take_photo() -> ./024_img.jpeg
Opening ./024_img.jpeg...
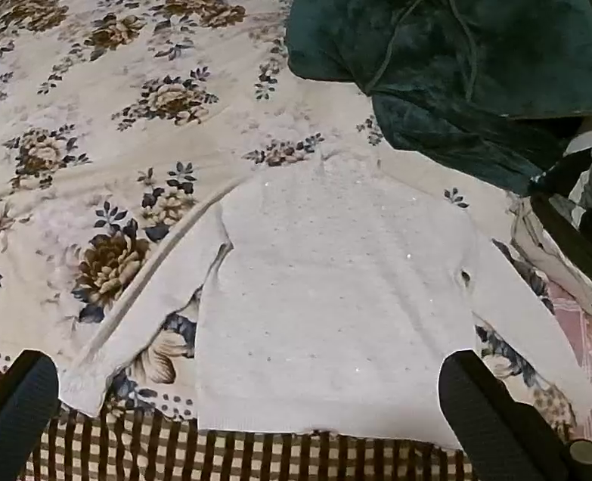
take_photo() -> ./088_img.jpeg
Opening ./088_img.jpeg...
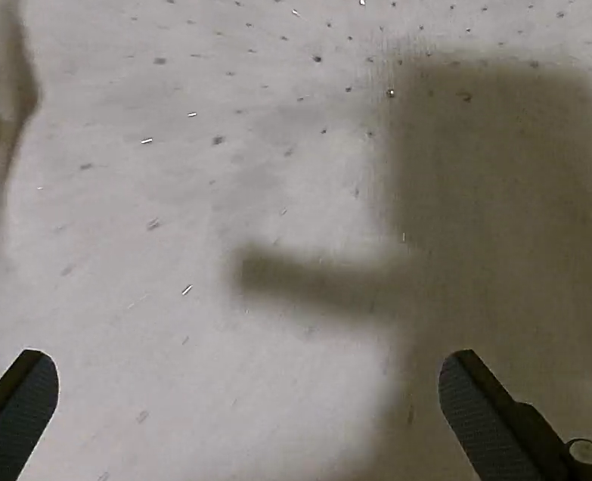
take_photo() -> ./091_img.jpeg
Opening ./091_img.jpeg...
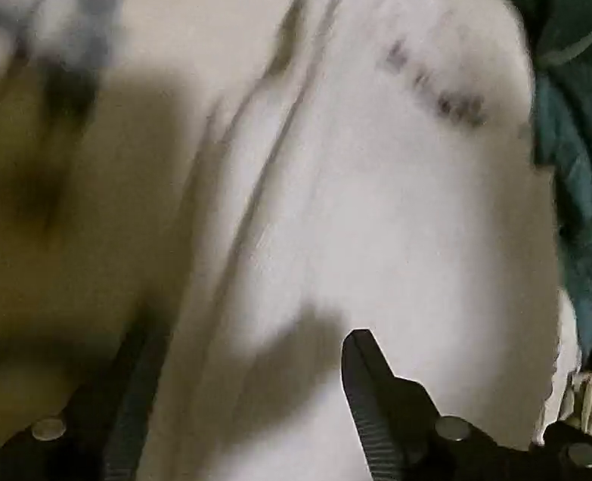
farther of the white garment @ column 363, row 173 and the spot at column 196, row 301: The white garment @ column 363, row 173
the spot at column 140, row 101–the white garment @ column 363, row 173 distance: 12.0 cm
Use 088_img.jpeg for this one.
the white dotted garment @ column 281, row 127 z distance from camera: 19.9 cm
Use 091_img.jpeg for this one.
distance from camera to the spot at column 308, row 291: 19.5 cm
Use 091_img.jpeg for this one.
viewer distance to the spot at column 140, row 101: 14.7 cm
